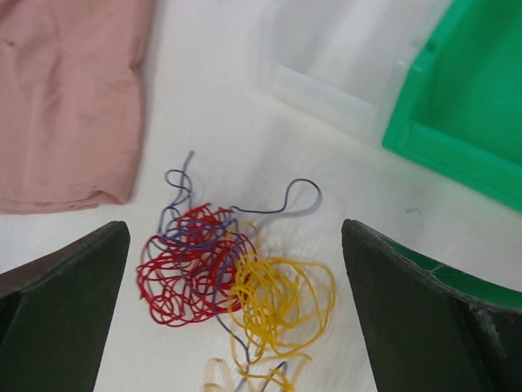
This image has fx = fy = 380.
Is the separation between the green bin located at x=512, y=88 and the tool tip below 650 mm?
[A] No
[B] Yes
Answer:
B
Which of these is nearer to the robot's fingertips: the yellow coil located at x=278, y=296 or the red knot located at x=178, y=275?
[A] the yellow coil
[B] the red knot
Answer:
A
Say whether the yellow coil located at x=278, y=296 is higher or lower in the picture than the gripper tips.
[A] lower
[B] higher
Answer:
A
